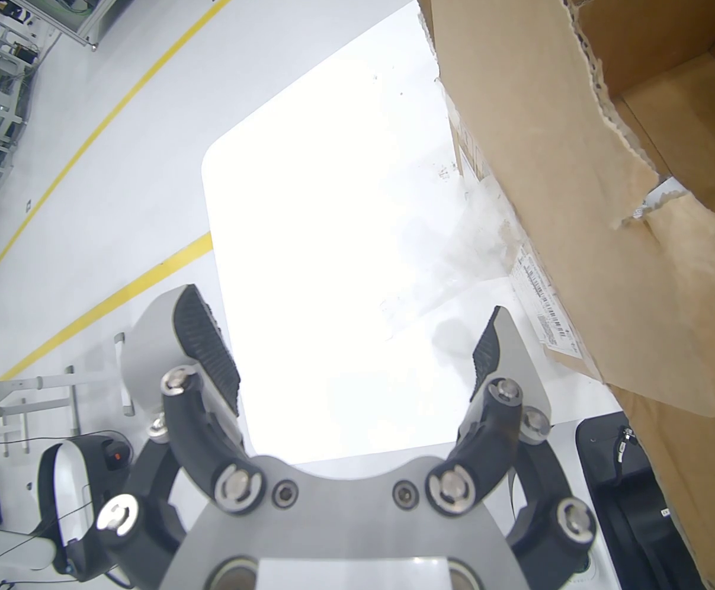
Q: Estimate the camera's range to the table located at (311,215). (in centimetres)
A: 42.8
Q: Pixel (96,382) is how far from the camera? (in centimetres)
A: 162.5
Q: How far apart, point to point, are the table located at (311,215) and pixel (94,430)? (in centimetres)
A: 218.1
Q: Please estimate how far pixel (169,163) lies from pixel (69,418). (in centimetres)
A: 180.4
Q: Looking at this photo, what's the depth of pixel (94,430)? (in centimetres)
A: 160.0
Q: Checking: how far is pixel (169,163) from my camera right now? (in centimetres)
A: 150.2
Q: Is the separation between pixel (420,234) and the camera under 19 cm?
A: No
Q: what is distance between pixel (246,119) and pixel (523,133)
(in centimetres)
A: 52.1
